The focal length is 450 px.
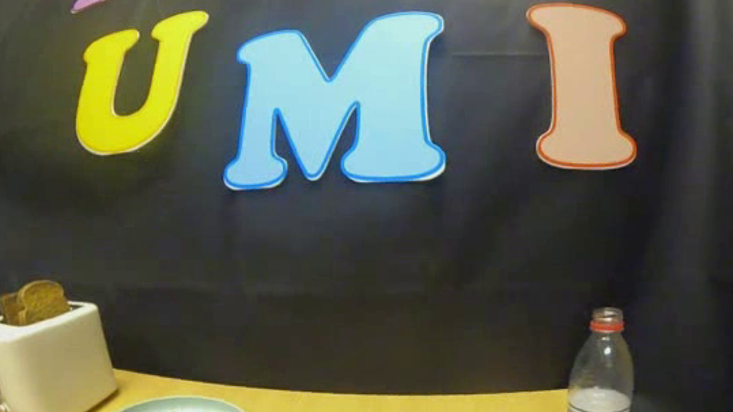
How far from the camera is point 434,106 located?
59.5cm

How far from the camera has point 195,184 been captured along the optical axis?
2.218 feet

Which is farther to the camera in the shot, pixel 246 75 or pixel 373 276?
pixel 246 75

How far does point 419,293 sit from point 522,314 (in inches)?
6.07

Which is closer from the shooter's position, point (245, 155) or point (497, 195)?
point (497, 195)

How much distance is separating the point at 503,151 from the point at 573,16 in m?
0.277

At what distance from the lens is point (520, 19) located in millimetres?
581

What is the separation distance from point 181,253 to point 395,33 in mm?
512

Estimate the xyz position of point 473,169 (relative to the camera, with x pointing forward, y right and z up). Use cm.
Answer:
(58.0, 14.5, 5.9)

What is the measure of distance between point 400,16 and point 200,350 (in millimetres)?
680

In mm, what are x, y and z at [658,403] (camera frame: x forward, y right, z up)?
(515, 461, -353)

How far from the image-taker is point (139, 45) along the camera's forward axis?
74.0cm

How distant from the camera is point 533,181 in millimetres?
565

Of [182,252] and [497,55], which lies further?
[182,252]

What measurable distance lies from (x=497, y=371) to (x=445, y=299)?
0.153 m

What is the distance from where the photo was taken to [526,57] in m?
0.572

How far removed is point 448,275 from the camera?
0.589m

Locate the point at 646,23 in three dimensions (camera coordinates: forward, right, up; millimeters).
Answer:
(542, 426, 355)

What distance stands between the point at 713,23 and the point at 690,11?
47mm

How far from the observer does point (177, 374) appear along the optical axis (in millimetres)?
668

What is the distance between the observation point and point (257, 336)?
0.640 meters
